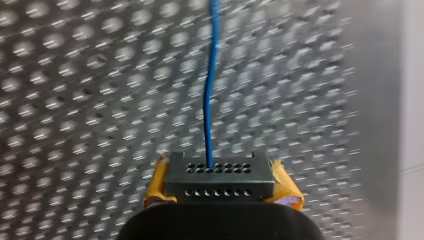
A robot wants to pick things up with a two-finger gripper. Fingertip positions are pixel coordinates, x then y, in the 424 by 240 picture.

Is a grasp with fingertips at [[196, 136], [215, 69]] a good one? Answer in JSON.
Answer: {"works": true}

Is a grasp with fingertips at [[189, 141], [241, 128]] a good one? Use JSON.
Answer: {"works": false, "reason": "misses"}

